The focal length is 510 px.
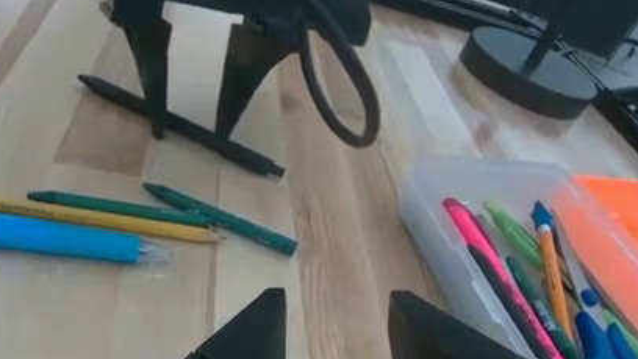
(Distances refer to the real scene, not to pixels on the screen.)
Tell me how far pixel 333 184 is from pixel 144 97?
13.1 centimetres

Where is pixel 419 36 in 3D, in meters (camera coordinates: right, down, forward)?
(0.116, -0.165, 0.615)

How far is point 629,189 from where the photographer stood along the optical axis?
16.39 inches

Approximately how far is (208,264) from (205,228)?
2.3cm

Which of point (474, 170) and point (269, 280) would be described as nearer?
point (269, 280)

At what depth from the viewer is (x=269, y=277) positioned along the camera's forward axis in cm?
25.5

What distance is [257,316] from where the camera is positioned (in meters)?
0.09

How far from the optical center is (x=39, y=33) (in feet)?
1.17

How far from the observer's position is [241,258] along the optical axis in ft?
0.85

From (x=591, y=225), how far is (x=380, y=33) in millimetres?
323

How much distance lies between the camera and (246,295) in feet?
0.79

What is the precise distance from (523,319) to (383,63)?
0.32 metres

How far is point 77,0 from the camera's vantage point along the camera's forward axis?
16.10 inches

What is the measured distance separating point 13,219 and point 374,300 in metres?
0.18

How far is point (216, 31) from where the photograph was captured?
448 mm

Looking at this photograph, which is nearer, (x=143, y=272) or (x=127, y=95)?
(x=143, y=272)

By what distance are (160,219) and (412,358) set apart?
0.624 ft

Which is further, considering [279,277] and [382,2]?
[382,2]

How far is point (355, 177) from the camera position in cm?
35.0

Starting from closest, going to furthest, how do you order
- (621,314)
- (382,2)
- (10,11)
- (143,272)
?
(143,272)
(621,314)
(10,11)
(382,2)

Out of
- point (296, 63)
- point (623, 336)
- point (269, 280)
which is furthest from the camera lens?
point (296, 63)

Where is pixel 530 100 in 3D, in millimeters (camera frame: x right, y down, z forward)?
(218, -80, 548)

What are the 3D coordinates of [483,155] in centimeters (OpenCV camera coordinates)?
(13.7, -1.9, 43.9)
